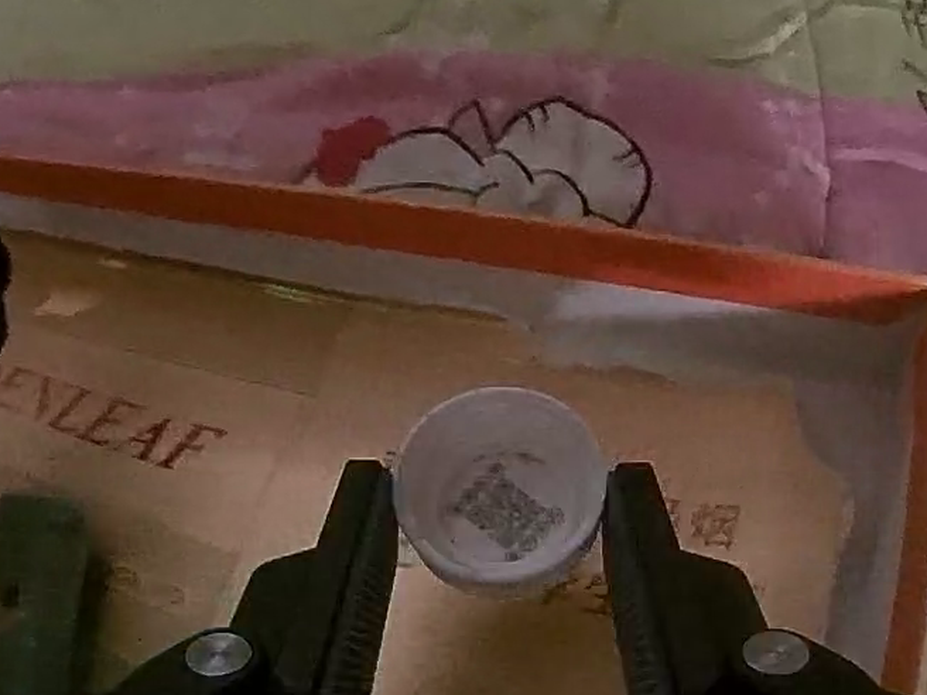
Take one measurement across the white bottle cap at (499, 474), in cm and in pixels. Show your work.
Actual size ≈ 3.0 cm
Endpoints: (482, 593), (513, 385)
Size in the image = √((513 - 482)² + (593 - 385)²) = 210 px
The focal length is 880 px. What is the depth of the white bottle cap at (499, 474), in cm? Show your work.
Distance = focal length × actual size / size in the image = 880 × 3.0 / 210 = 12.6 cm
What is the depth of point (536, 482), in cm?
12.1
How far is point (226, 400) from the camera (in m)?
0.170
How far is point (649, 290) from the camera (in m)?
0.147
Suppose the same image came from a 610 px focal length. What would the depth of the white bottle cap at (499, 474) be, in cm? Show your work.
Distance = focal length × actual size / size in the image = 610 × 3.0 / 210 = 8.7 cm
